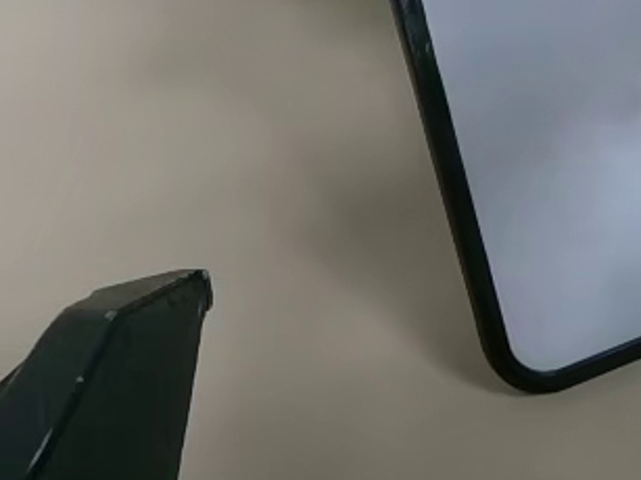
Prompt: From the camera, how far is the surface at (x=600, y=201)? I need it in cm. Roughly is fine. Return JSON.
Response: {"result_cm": 17}

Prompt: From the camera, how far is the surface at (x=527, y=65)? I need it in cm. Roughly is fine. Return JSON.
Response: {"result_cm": 17}

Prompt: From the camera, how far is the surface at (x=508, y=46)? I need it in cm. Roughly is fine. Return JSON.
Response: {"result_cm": 17}

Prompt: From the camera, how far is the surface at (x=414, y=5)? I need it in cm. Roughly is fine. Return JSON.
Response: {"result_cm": 16}

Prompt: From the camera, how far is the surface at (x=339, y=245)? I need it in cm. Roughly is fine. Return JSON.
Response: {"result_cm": 21}

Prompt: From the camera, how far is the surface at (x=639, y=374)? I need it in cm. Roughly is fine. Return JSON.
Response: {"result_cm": 19}

